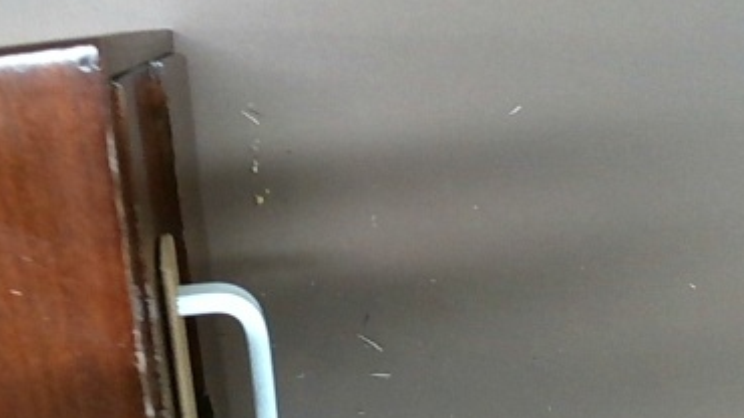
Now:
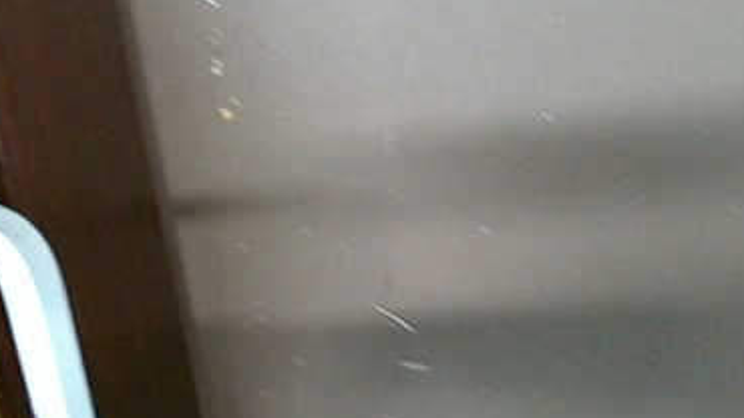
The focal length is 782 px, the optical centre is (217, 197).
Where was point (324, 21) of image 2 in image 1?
[334, 138]
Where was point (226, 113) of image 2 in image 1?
[259, 199]
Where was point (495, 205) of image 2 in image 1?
[441, 264]
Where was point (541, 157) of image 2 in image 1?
[471, 233]
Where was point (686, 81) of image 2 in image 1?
[557, 187]
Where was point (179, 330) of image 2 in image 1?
[218, 357]
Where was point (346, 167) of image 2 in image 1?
[343, 238]
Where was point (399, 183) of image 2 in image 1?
[378, 249]
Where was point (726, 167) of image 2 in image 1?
[579, 240]
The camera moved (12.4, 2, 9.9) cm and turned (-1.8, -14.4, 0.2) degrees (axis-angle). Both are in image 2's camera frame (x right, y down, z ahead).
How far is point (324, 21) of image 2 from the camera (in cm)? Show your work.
Same point in image 1: (334, 138)
Lens distortion: small
Without the rotation = (334, 138) rotated by (1.8, 14.4, -0.2) degrees = (548, 107)
Shift in x = 548 - 324 = 224 px
Pixels from centre = 548 - 217 = 331 px
Depth = (focal length * move right - pixels from centre * move ahead) / shift = (782 * 12.4 - 331 * 9.9) / 224 = (9696.8 - 3276.9) / 224 = 6419.9 / 224 = 28.7 cm
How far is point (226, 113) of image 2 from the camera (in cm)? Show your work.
Same point in image 1: (259, 199)
Lens distortion: small
Without the rotation = (259, 199) rotated by (1.8, 14.4, -0.2) degrees = (463, 173)
Shift in x = 463 - 226 = 237 px
Pixels from centre = 463 - 217 = 246 px
Depth = (focal length * move right - pixels from centre * move ahead) / shift = (782 * 12.4 - 246 * 9.9) / 237 = (9696.8 - 2435.4) / 237 = 7261.4 / 237 = 30.6 cm
